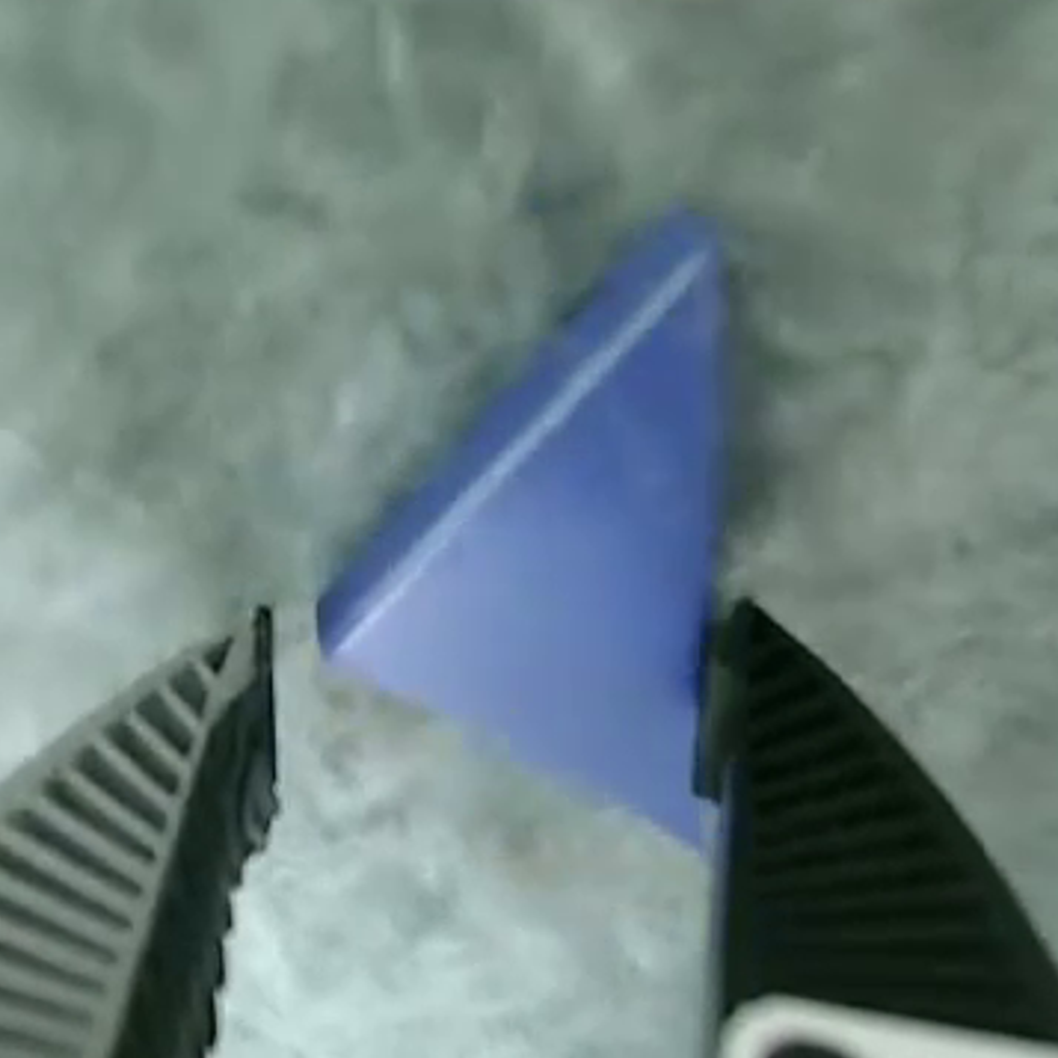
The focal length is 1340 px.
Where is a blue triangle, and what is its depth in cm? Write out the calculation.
Pixel: (546, 552)
Edges: (379, 516), (722, 533)
Apparent size = √((722 - 379)² + (533 - 516)²) = 343 px
Physical size ≈ 2.9 cm
Depth = focal length × physical size / apparent size = 1340 × 2.9 / 343 = 11.3 cm
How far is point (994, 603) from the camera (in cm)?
13.3
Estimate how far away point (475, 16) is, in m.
0.09
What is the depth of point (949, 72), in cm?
9.9
